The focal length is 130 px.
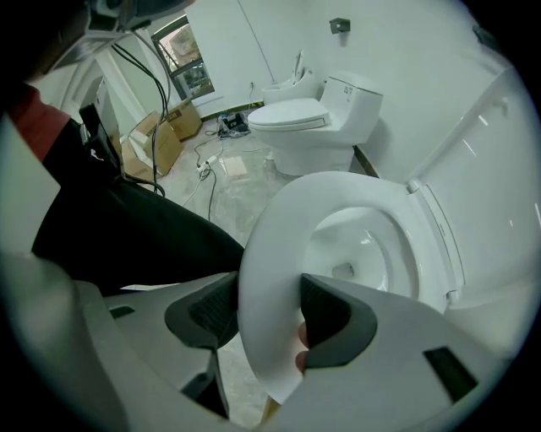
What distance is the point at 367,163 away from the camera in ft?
2.69

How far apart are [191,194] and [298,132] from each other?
95.2 cm

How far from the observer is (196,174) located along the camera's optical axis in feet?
3.65

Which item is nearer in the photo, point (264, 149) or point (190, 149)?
point (264, 149)

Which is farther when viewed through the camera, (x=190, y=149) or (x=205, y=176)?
(x=190, y=149)

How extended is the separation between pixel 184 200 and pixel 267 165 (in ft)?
2.52

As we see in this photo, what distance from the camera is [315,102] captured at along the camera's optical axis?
1.953ft

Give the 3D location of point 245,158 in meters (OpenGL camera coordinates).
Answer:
(-0.228, 0.505, -1.119)

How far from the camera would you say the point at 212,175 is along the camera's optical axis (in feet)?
3.48

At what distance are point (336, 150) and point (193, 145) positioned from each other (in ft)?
5.52

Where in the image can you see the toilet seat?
(278, 220)

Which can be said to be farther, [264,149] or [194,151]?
[194,151]

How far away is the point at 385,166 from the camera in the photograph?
636 millimetres

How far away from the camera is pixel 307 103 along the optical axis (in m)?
0.60

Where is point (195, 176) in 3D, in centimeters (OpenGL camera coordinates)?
(-71.1, 34.3, -109.7)

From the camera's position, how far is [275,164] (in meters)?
0.94

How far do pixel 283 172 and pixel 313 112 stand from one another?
0.47m

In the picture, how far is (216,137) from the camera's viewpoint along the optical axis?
4.640 ft
